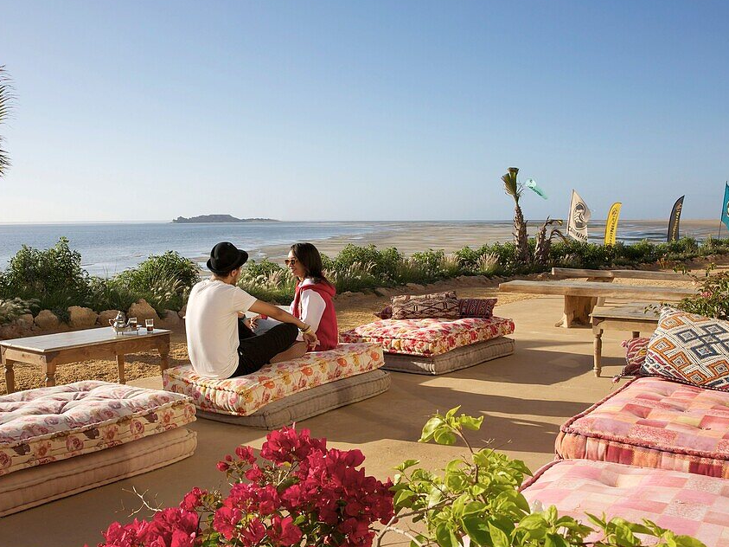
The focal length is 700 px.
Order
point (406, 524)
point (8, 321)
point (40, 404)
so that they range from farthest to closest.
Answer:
point (8, 321) > point (40, 404) > point (406, 524)

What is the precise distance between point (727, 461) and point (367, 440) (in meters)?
2.32

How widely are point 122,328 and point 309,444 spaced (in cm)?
519

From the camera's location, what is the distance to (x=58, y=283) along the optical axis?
10888 mm

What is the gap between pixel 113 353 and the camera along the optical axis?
5.95 metres

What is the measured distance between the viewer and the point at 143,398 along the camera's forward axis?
14.5ft

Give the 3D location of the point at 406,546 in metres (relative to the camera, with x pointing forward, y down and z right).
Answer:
(3.24, 1.27, 0.19)

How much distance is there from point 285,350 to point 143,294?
5.95 metres

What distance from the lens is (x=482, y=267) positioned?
1742 cm

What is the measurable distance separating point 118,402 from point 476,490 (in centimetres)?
343

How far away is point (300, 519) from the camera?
4.92 feet

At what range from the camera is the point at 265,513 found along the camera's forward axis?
144 centimetres

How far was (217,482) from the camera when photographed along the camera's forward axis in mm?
4072

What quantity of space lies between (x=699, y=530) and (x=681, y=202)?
2532 centimetres

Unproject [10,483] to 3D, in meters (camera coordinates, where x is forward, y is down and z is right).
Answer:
(3.68, 1.13, -1.90)

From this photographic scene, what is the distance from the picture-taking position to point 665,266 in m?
10.1

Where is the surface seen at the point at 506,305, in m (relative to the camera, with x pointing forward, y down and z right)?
(12.56, 0.58, 2.53)

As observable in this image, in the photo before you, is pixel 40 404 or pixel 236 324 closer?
pixel 40 404

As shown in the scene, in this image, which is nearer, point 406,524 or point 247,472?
point 247,472

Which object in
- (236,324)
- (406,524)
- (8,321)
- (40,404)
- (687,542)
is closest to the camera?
(687,542)

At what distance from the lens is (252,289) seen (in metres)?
12.5

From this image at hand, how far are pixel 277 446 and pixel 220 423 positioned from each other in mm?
3857

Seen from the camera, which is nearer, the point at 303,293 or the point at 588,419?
the point at 588,419
